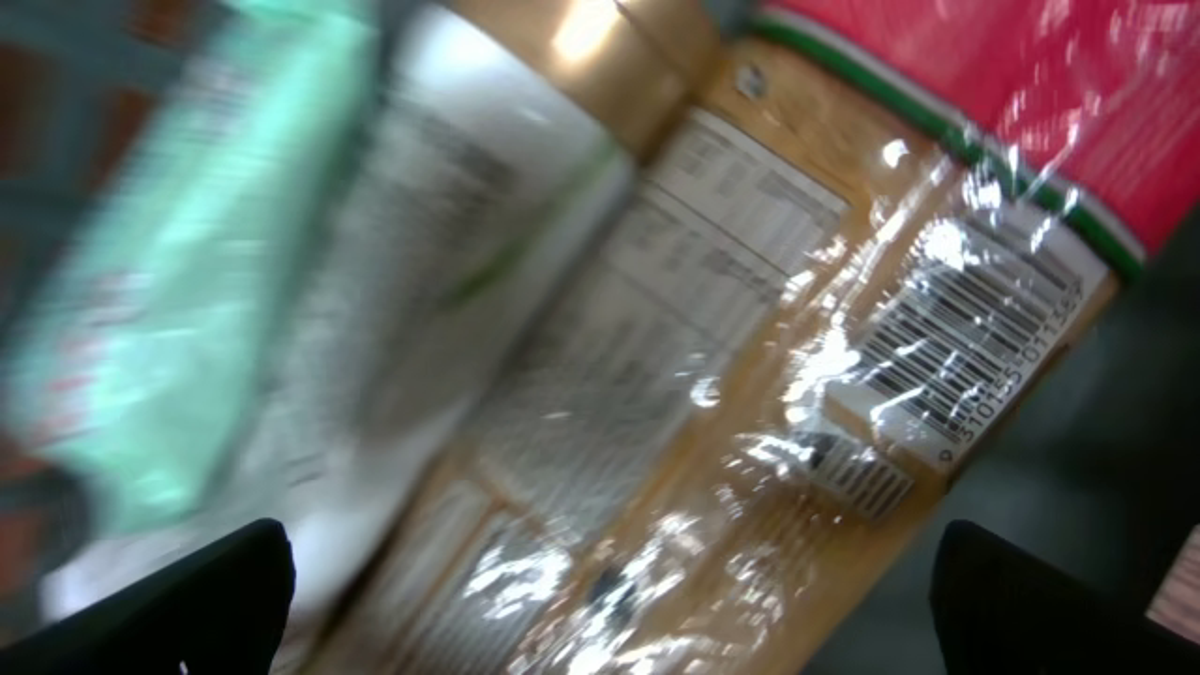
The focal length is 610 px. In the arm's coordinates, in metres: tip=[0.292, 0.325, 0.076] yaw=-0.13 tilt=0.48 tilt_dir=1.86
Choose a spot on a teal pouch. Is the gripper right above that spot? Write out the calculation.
Teal pouch: at (139, 357)
Going straight down, the gripper lands at: (620, 513)
Gap right in the picture ≈ -0.088 m
Gap up in the picture ≈ 0.030 m
Picture right, in the arm's axes = (cos(yaw), sin(yaw)) = (cos(-0.13), sin(-0.13)) = (0.992, -0.130)
Picture up, in the arm's axes = (-sin(yaw), cos(yaw)) = (0.130, 0.992)
Move = gap right · picture right + gap up · picture up = -0.088 · (0.992, -0.130) + 0.030 · (0.130, 0.992) = (-0.083, 0.041) m
Goal = tip + move = (0.292, 0.325) + (-0.083, 0.041) = (0.209, 0.366) m
Distance to move = √((-0.083)² + 0.041²) = 0.093 m
Lined up (within 0.02 m)? 0.093 ≥ 0.02, so no
